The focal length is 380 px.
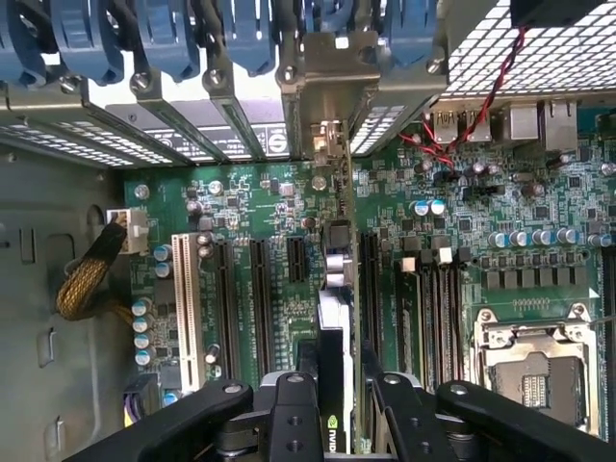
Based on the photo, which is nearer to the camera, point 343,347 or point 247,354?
point 343,347

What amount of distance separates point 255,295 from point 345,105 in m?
0.12

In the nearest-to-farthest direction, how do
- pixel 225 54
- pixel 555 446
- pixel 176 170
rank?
pixel 555 446
pixel 225 54
pixel 176 170

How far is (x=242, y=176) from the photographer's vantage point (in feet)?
0.70

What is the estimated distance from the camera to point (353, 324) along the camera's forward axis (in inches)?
6.01

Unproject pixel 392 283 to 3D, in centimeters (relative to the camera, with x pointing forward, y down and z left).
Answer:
(21.7, 2.8, -4.8)

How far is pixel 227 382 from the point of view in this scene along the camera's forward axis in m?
0.11

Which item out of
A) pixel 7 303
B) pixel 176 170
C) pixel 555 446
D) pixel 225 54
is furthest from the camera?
pixel 176 170

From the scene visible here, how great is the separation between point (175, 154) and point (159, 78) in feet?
0.27

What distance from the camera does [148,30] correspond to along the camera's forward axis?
88 mm

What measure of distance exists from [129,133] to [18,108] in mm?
37

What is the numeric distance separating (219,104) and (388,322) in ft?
0.51

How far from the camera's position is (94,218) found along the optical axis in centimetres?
19.5

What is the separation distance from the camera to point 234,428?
10.1cm

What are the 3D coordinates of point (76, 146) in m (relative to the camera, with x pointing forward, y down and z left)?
(0.149, -0.035, 0.092)

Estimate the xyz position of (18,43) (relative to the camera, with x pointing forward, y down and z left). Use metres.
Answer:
(0.090, -0.046, 0.070)

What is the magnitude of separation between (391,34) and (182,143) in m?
0.10

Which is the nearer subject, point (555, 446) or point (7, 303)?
point (555, 446)

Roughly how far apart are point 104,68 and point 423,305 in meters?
0.19

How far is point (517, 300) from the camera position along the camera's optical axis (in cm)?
22.0

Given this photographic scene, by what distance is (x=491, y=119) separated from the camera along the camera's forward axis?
0.20 meters

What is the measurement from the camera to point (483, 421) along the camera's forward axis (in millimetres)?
97
